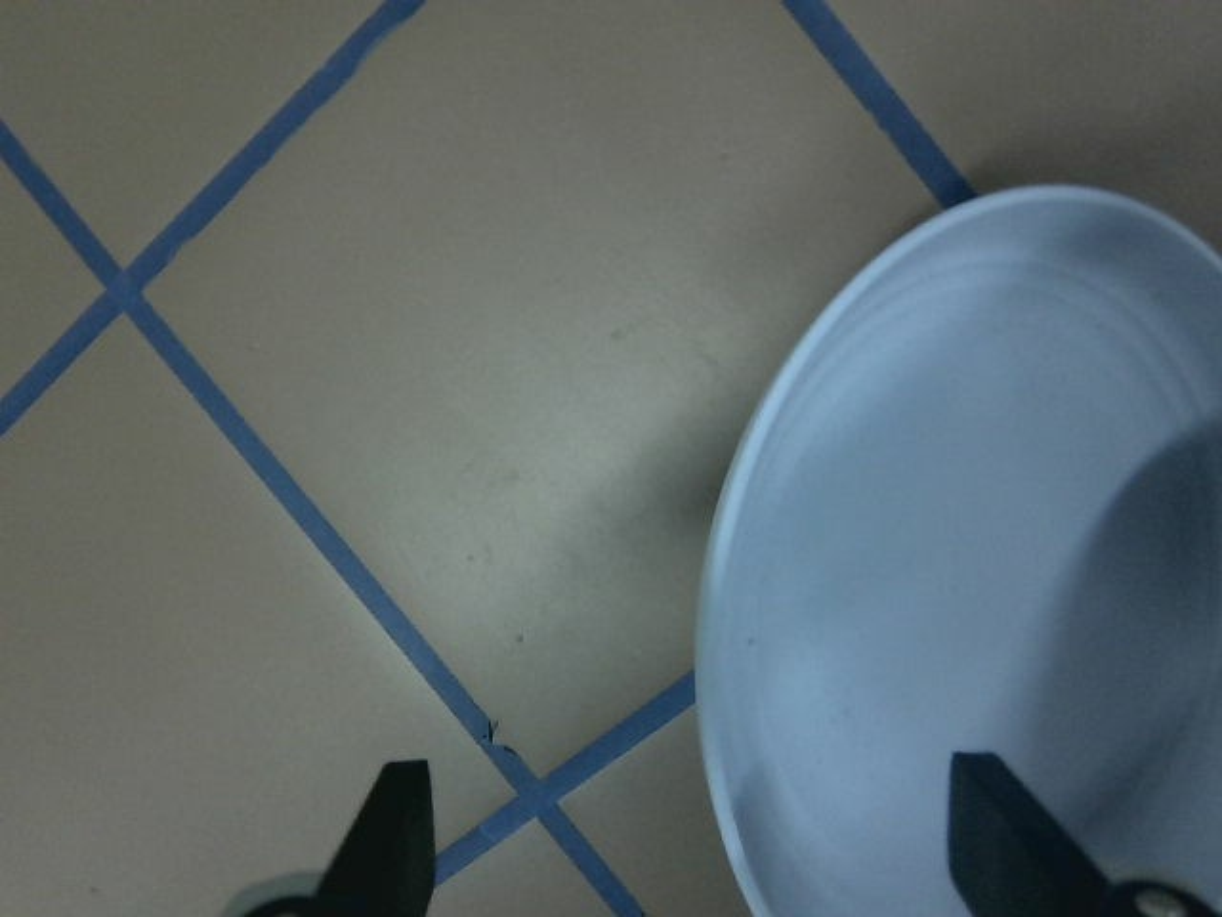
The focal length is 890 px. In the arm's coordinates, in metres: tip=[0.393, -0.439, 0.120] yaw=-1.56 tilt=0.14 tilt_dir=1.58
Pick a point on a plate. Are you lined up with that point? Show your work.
Plate: at (965, 554)
Spot straight below the gripper: (715, 590)
Offset right in the image ≈ 0.075 m
Offset up in the image ≈ 0.015 m
Image right, in the arm's axes = (cos(yaw), sin(yaw)) = (cos(-1.56), sin(-1.56)) = (0.011, -1.000)
Image up, in the arm's axes = (-sin(yaw), cos(yaw)) = (1.000, 0.011)
Move = offset right × image right + offset up × image up = 0.075 × (0.011, -1.000) + 0.015 × (1.000, 0.011) = (0.016, -0.075) m
Goal = tip + move = (0.393, -0.439) + (0.016, -0.075) = (0.409, -0.514) m
Distance to move = √(0.016² + (-0.075)²) = 0.077 m
Lined up (within 0.02 m)? 0.077 ≥ 0.02, so no
